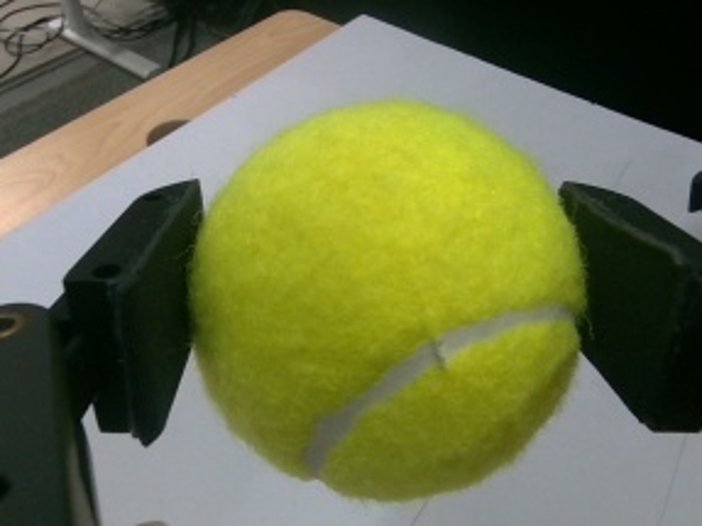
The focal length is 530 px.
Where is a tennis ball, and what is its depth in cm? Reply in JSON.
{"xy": [385, 275], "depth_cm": 5.7}
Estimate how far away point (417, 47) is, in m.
0.523
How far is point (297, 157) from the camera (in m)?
0.065
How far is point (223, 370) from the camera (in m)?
0.069
